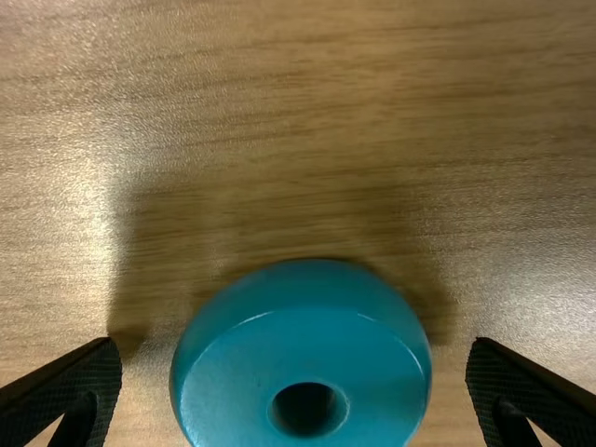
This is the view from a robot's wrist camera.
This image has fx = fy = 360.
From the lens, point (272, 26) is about 6.8 cm away.
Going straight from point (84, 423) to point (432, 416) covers 9.6 cm.
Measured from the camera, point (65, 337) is 9.4 cm away.
